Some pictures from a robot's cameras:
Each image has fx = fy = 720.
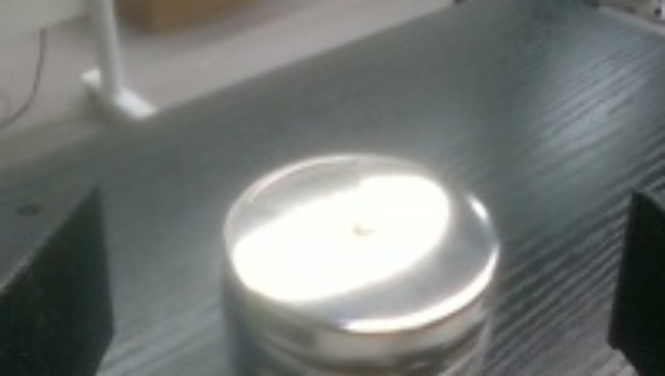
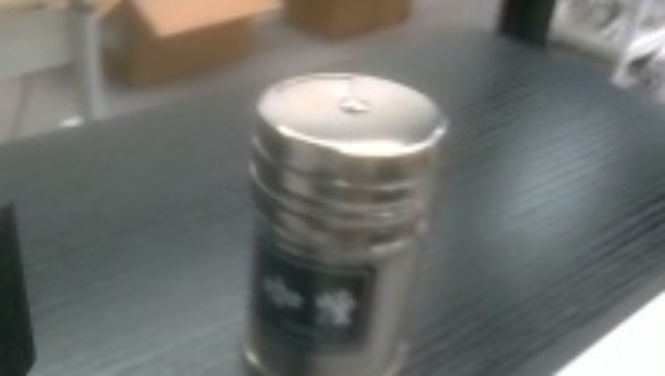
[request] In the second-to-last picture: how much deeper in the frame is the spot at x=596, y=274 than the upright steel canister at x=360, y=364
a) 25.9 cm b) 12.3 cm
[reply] b
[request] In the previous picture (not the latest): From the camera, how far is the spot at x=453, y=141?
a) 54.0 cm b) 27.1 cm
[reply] b
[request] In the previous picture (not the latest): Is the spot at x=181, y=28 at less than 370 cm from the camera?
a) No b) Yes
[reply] b
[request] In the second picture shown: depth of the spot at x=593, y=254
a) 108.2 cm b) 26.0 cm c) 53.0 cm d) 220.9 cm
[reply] b
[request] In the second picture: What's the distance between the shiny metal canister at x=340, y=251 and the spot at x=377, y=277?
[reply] 1.2 cm.
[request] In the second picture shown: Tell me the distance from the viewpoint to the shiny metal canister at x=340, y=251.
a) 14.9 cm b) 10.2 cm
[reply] a
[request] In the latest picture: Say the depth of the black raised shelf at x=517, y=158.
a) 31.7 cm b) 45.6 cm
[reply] a
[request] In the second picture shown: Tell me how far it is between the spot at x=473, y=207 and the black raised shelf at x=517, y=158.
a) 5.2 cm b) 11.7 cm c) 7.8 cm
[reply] a
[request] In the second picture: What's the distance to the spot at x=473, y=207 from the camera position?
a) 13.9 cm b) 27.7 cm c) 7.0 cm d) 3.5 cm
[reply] b
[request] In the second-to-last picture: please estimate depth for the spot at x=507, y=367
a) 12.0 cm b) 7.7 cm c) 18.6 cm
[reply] c
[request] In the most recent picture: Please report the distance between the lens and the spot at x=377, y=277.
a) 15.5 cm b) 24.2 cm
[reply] a
